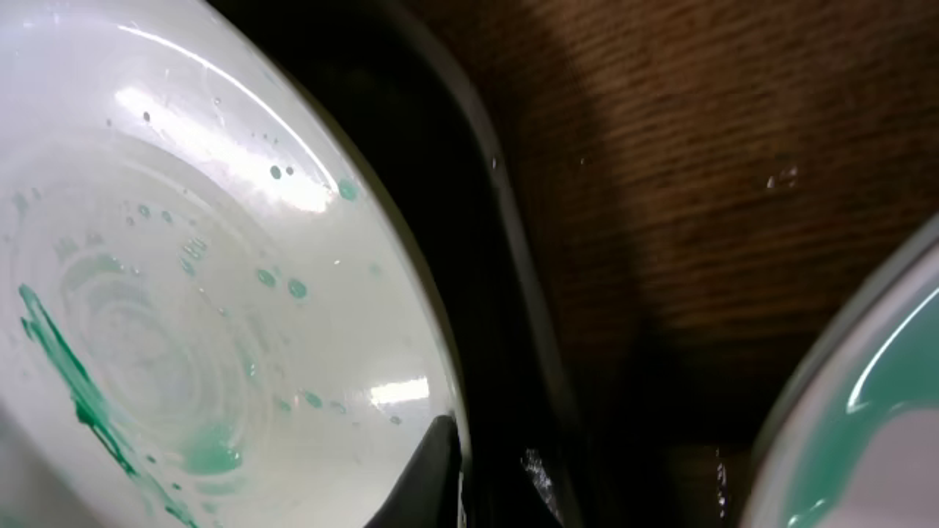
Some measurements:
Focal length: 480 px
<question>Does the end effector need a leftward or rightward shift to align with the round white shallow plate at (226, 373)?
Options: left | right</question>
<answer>left</answer>
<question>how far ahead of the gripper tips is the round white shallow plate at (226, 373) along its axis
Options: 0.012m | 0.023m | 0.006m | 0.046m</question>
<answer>0.023m</answer>
